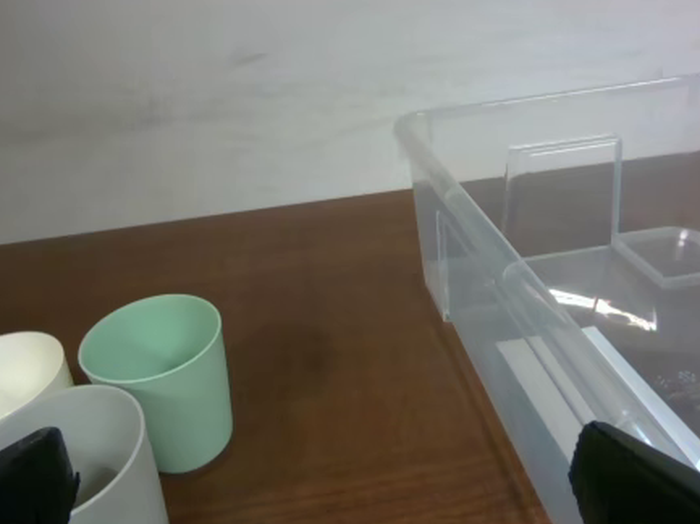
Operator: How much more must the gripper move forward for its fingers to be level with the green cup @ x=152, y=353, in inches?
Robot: Still 7.9 in.
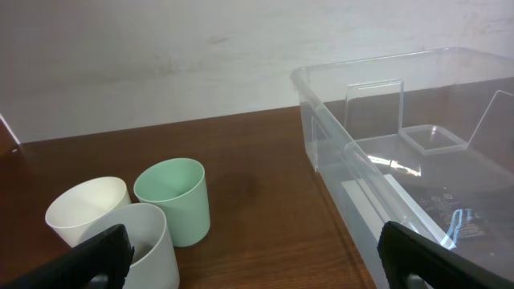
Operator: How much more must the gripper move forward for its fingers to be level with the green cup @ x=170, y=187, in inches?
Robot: Still 7.9 in.
